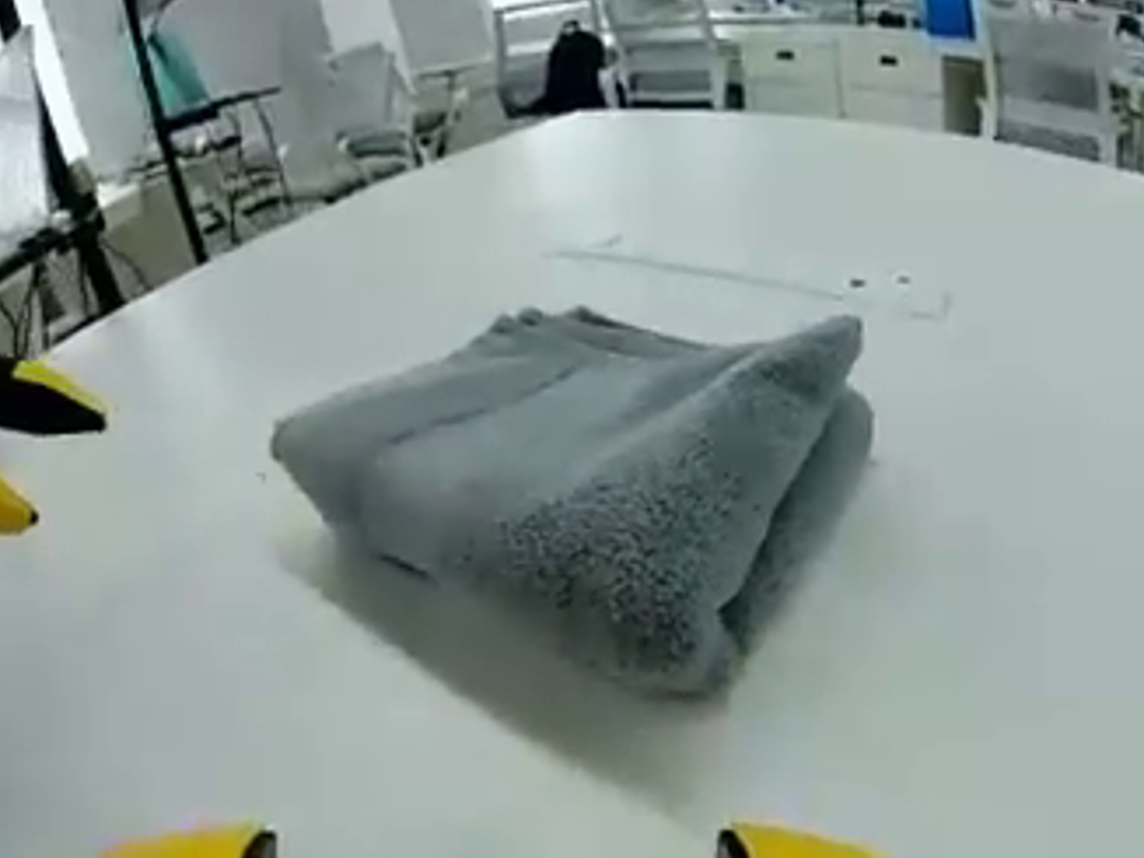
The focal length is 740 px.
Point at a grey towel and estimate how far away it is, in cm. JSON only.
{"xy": [624, 485], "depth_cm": 21.1}
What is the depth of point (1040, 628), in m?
0.194
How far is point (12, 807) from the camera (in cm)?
23.1
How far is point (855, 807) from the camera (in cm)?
17.2
